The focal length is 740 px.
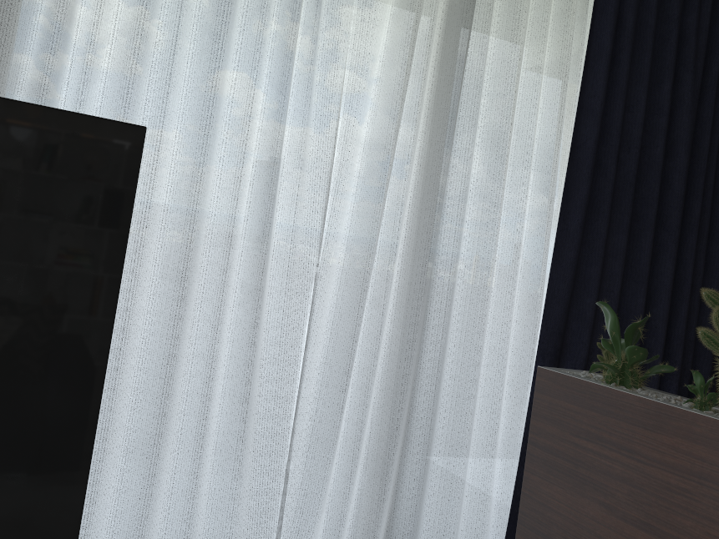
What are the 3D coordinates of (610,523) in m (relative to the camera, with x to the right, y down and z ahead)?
(0.55, 0.56, 1.69)

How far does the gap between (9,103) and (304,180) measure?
1.59 m

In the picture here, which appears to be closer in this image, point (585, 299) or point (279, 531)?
point (279, 531)

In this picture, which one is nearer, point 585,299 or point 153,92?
point 153,92

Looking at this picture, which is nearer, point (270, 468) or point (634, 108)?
point (270, 468)

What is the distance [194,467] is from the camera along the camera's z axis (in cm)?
232

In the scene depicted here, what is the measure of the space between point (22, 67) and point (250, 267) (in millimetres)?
899

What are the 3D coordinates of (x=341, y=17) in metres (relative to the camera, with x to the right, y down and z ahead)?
(-0.06, -0.84, 2.42)

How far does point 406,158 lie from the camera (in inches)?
101

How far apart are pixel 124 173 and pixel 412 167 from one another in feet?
5.78

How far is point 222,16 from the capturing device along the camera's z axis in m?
2.22

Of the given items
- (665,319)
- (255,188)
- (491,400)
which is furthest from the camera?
(665,319)

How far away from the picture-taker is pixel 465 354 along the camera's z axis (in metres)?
2.73

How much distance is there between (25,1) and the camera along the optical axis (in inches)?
80.0

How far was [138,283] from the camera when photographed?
2.21 meters

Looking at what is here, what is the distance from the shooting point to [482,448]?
281cm

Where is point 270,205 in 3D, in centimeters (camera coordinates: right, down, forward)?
(-28, -20, 233)

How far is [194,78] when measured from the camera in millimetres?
2269

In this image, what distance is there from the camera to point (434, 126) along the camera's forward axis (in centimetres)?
263

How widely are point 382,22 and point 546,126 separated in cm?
78

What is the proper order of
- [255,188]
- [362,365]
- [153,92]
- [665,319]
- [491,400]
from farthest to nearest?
[665,319], [491,400], [362,365], [255,188], [153,92]

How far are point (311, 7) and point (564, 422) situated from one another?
4.92 ft

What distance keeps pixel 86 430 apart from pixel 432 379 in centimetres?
186
